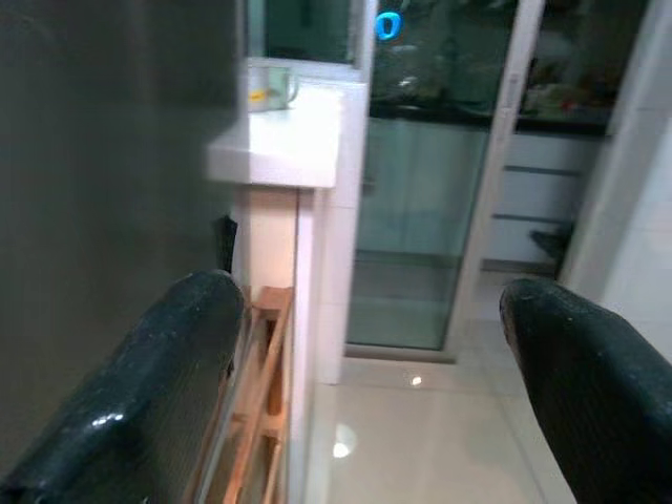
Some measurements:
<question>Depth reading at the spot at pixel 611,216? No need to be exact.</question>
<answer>1.05 m</answer>
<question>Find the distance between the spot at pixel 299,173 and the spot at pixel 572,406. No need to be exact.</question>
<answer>0.41 m</answer>
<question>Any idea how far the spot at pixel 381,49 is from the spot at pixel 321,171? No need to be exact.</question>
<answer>0.69 m</answer>
